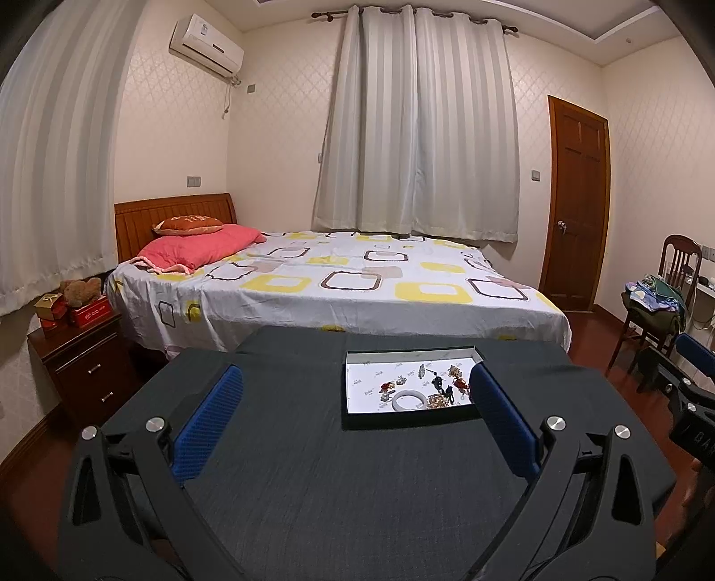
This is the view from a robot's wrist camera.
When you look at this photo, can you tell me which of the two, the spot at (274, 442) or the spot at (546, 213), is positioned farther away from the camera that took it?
The spot at (546, 213)

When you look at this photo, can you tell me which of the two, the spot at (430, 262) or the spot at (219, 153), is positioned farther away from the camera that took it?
The spot at (219, 153)

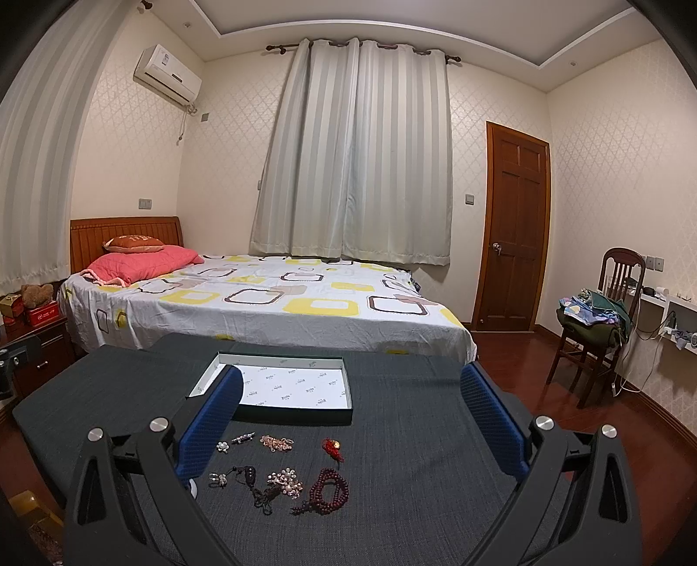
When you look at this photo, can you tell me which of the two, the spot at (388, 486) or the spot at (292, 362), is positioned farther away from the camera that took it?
The spot at (292, 362)

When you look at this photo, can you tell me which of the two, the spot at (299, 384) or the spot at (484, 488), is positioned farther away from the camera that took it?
The spot at (299, 384)

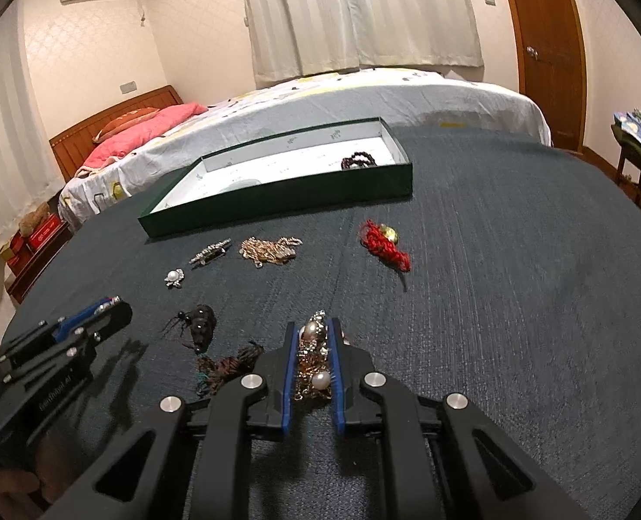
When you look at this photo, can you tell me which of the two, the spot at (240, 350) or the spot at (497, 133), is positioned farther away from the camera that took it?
The spot at (497, 133)

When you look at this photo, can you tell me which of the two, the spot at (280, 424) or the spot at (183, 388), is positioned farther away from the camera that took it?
The spot at (183, 388)

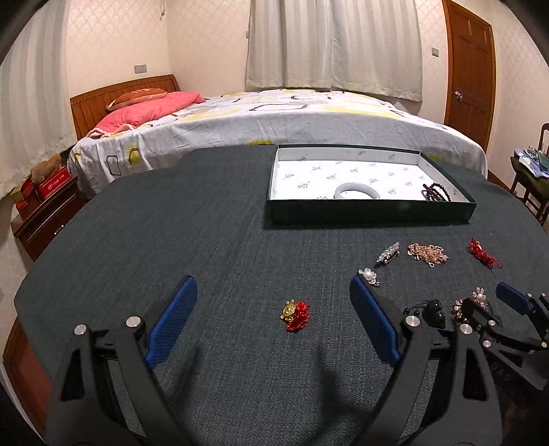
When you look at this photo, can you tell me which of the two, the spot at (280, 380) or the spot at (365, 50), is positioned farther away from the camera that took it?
The spot at (365, 50)

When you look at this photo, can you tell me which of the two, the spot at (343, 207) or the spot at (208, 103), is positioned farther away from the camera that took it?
The spot at (208, 103)

